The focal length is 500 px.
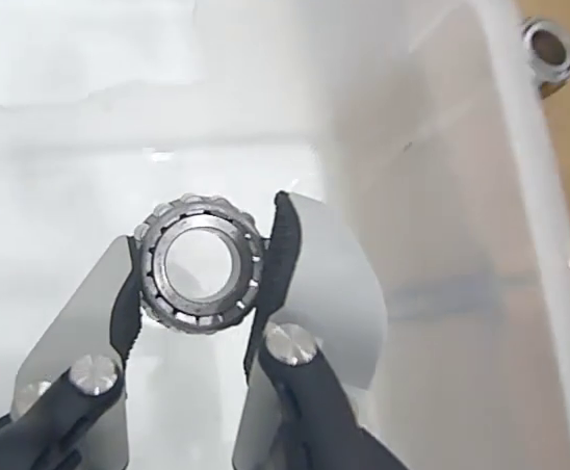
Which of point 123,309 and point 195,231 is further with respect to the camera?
point 195,231

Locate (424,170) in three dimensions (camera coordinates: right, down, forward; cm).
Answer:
(4.3, -2.0, 16.7)

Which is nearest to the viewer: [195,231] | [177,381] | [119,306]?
[119,306]

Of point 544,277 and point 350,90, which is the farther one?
point 350,90

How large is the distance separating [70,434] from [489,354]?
11.3cm

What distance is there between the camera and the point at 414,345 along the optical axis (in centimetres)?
17.7

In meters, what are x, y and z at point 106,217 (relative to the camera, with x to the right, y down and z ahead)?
(-0.073, -0.007, 0.193)

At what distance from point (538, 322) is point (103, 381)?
0.337 feet

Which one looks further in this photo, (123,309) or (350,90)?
(350,90)

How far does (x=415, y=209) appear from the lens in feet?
0.57

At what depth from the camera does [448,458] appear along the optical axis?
0.16m

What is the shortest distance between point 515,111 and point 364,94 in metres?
0.06

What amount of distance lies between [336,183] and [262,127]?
0.130 feet

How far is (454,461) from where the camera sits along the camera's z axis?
0.16 m

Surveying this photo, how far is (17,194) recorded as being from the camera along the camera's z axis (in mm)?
184

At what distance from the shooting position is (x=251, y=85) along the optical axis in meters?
0.18

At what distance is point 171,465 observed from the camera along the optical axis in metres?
0.18

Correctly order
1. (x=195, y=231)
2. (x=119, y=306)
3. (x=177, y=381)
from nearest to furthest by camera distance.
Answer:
(x=119, y=306) → (x=195, y=231) → (x=177, y=381)

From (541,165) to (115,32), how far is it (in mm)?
117

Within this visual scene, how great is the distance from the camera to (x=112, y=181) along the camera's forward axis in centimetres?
19.7

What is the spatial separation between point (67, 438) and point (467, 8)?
14.4 cm

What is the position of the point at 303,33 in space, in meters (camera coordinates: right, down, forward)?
(0.005, -0.061, 0.154)

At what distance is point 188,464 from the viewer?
0.18 m
